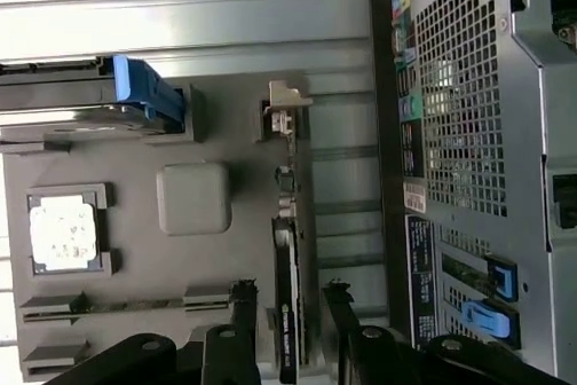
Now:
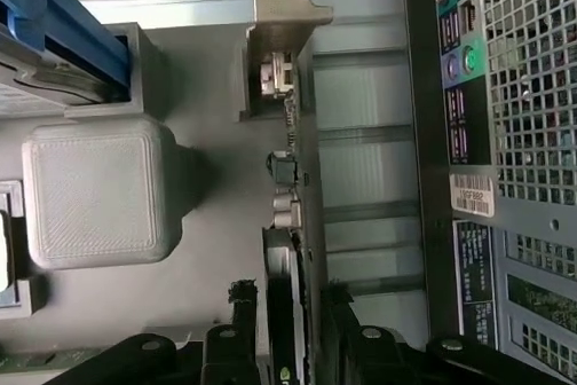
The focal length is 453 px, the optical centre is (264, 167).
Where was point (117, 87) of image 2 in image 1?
[176, 123]
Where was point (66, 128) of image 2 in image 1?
[180, 167]
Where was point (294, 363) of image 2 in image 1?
[291, 301]
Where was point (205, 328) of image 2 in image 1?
[230, 287]
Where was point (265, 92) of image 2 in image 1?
[274, 129]
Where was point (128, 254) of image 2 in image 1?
[209, 228]
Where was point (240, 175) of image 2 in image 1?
[256, 181]
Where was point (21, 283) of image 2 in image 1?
[104, 254]
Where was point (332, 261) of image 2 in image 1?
[320, 242]
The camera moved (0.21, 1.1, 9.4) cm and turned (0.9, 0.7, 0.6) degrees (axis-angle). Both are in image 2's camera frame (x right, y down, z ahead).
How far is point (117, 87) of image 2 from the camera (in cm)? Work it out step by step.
In image 1: (176, 123)
Lens distortion: small
With the camera's turn undone = (176, 123) rotated by (-0.9, -0.7, -0.6) degrees = (170, 131)
Shift in x = 170 - 117 = 53 px
Pixels from centre = 170 - 264 = -94 px
Depth = (focal length * move right - pixels from centre * move ahead) / shift = (453 * 0.21 - (-94) * 9.4) / 53 = (95.13 - (-883.6)) / 53 = 978.73 / 53 = 18.5 cm
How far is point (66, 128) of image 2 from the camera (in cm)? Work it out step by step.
In image 1: (180, 167)
Lens distortion: small
With the camera's turn undone = (180, 167) rotated by (-0.9, -0.7, -0.6) degrees = (174, 175)
Shift in x = 174 - 66 = 108 px
Pixels from centre = 174 - 264 = -90 px
Depth = (focal length * move right - pixels from centre * move ahead) / shift = (453 * 0.21 - (-90) * 9.4) / 108 = (95.13 - (-846)) / 108 = 941.13 / 108 = 8.7 cm
